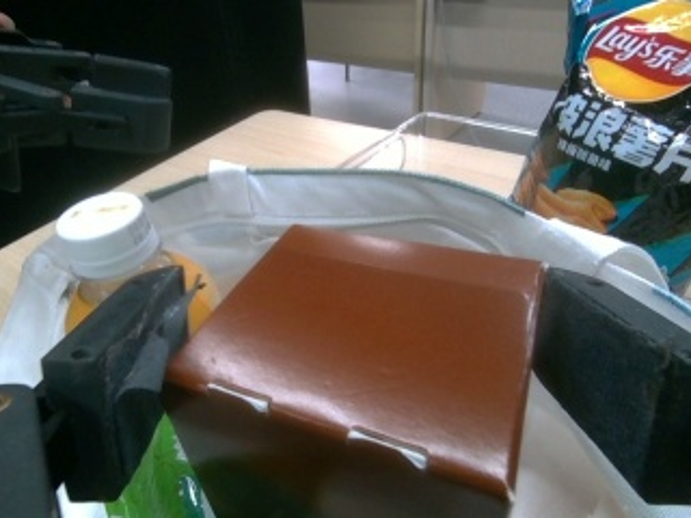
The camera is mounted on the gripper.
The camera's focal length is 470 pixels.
ok so the spot at <20, 48> and the spot at <320, 383>, which one is further away from the camera in this shot The spot at <20, 48>
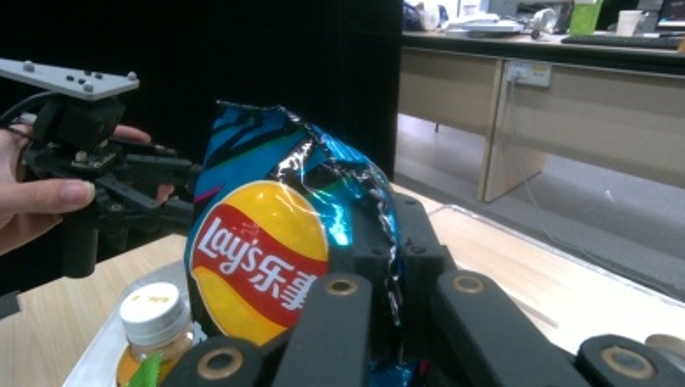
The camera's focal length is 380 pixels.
ok so the spot at <501, 246> and the spot at <388, 91>, which one is further away from the camera in this shot The spot at <388, 91>
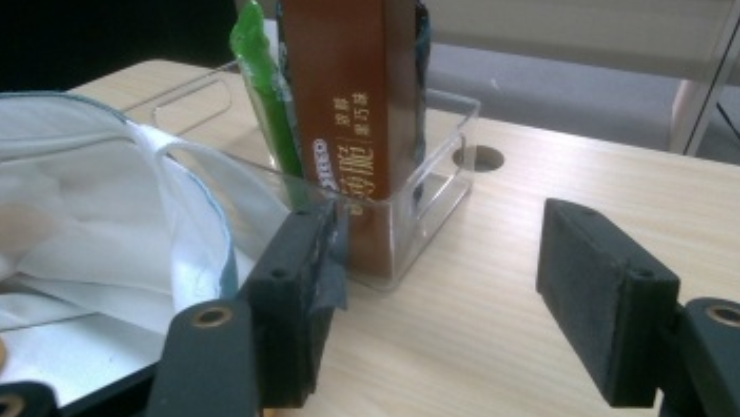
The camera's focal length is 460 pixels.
ok so the spot at <561, 116> and the spot at <163, 1>, which one is further away from the camera in this shot The spot at <561, 116>
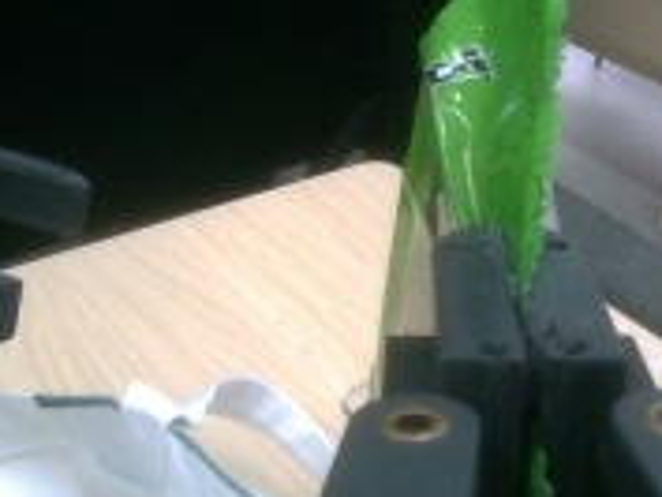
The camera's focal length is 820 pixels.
ok so the spot at <600, 110> and the spot at <274, 431>, which one is further away from the camera in this shot The spot at <600, 110>
